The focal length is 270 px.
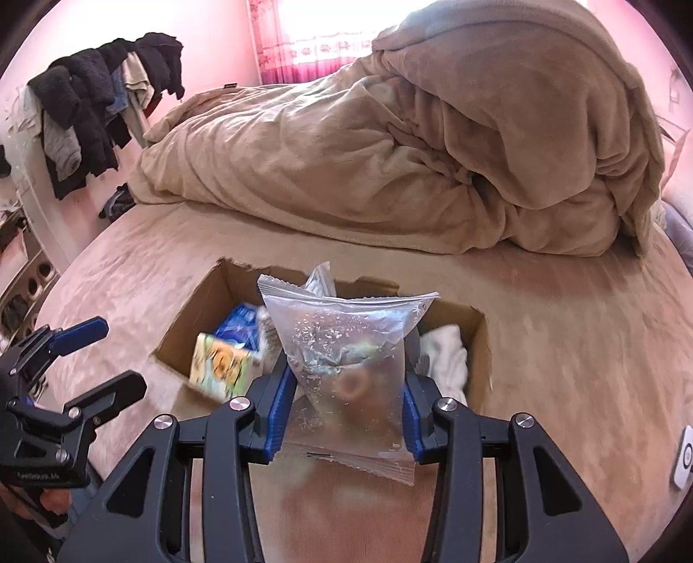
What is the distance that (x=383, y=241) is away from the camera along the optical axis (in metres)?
0.364

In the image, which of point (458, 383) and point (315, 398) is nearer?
point (315, 398)

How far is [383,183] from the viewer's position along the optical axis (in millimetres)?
319

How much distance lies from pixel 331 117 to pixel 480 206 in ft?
0.760

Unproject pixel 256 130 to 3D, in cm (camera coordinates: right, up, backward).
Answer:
(-14.5, 25.8, -37.8)

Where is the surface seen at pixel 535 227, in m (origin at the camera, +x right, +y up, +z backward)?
(0.284, 0.083, -0.310)

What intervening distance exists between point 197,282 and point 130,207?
4.238 feet

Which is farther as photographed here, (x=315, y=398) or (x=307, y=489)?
(x=307, y=489)

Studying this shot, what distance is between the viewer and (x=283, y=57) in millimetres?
1949

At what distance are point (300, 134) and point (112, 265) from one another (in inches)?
17.71

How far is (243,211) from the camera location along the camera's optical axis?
1.428 feet

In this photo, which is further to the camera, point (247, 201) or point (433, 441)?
point (247, 201)

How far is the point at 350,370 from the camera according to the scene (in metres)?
0.092

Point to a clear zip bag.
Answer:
(346, 367)

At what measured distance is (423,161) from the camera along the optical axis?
0.317 metres

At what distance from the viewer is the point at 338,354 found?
94 mm

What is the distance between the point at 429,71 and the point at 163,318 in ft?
1.427

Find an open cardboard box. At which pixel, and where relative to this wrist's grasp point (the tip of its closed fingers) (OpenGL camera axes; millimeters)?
(479, 346), offset (106, -12, -56)

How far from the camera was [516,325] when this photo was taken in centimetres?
25.1
